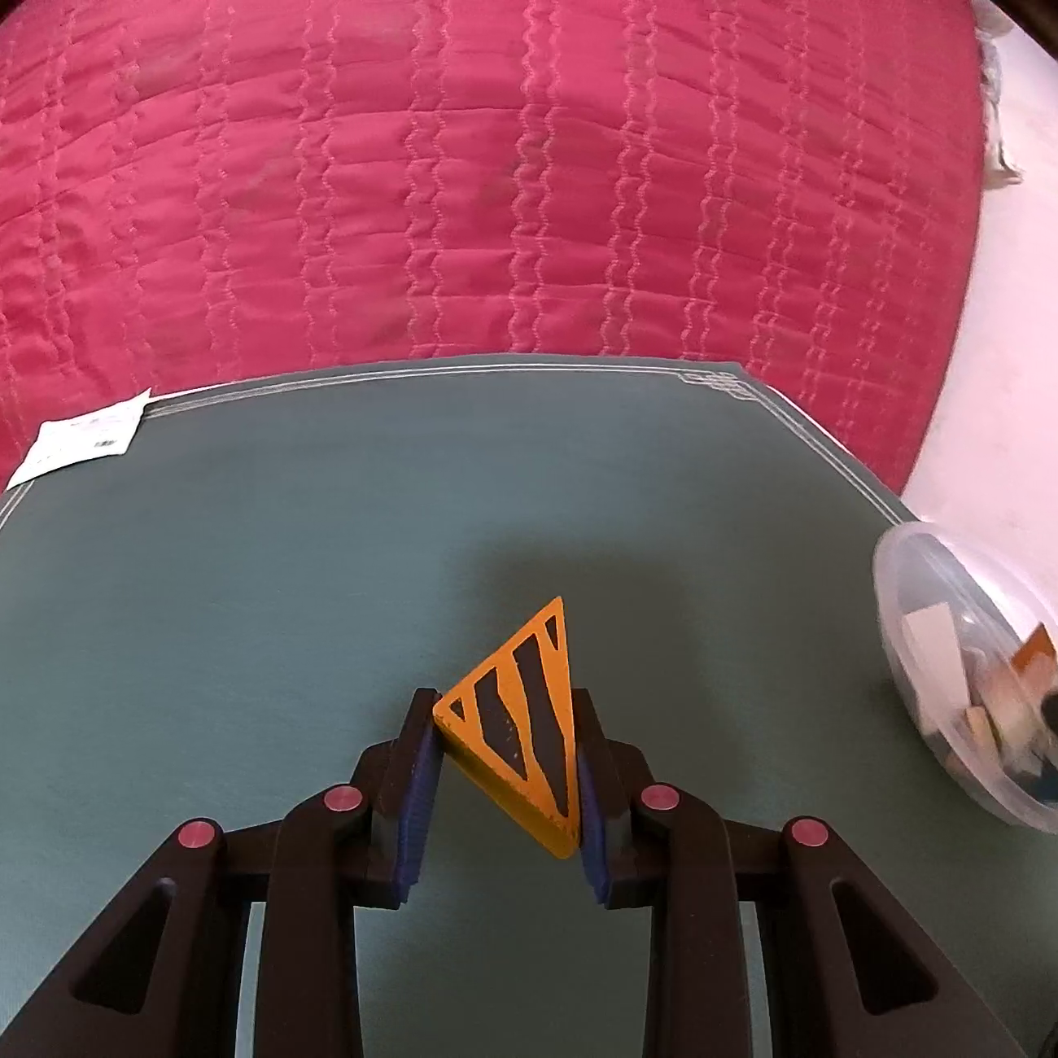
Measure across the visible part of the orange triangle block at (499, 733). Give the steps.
Real span ≈ 2.6 cm
Opposite edges: (444, 739), (574, 727)
Span in pixels = √((574 − 444)² + (739 − 727)²) = 131 px
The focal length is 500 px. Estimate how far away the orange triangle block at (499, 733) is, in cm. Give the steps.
Depth = focal length × real span ÷ span in pixels = 500 × 2.6 ÷ 131 = 9.9 cm
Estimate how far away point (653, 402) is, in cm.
40.2
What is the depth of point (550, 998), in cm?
10.5
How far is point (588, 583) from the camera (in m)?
0.233
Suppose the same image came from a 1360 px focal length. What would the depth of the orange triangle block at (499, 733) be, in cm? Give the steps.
Depth = focal length × real span ÷ span in pixels = 1360 × 2.6 ÷ 131 = 27.0 cm
